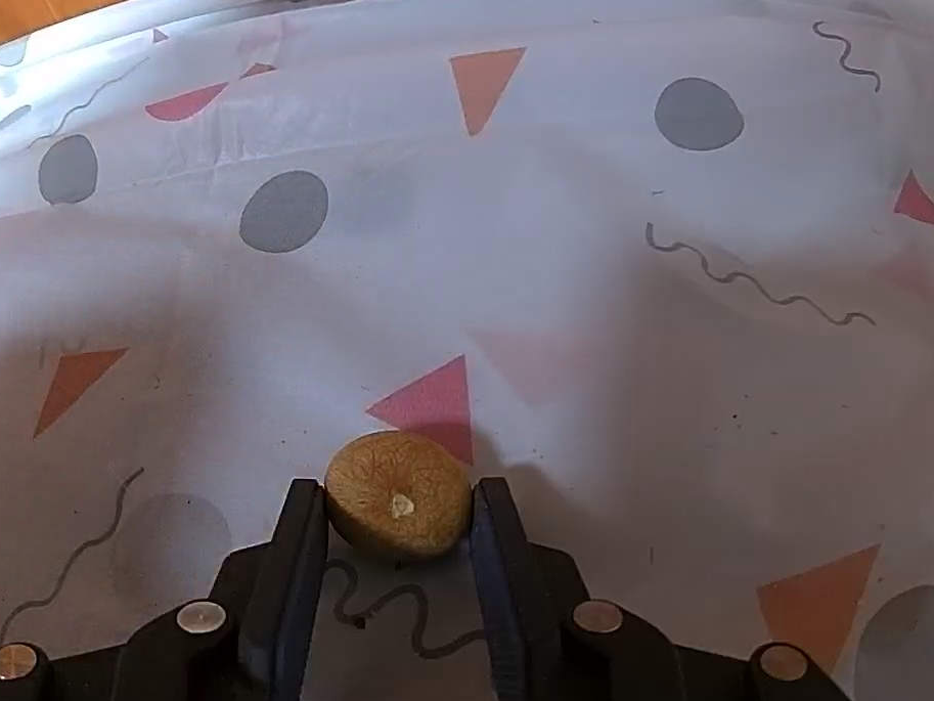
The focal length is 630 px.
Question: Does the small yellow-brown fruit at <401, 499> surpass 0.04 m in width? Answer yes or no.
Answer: No

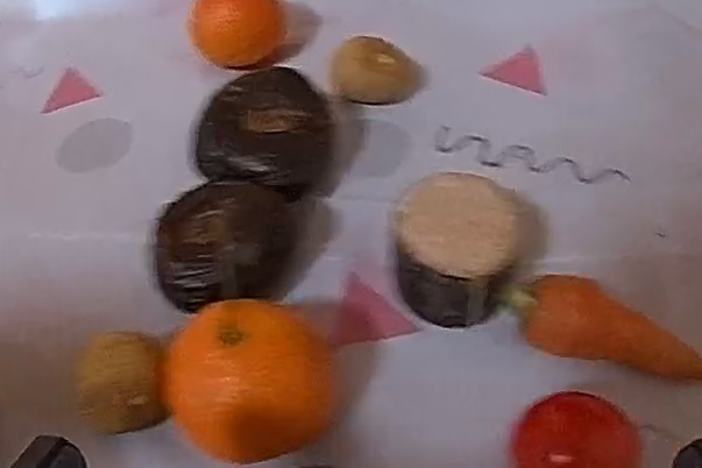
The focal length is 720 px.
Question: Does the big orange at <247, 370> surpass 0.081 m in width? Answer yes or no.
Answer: No

